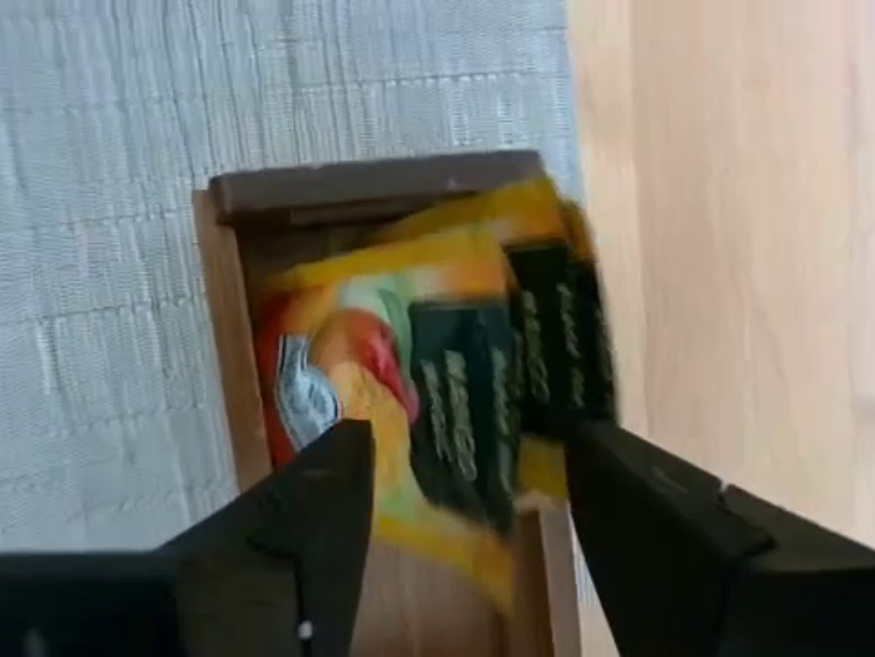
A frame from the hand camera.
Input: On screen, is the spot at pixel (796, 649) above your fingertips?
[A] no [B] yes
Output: A
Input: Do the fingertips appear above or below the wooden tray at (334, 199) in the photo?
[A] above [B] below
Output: B
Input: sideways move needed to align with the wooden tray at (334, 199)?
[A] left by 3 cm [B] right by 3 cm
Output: A
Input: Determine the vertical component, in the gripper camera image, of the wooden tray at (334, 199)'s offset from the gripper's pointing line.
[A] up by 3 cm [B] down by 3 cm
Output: A
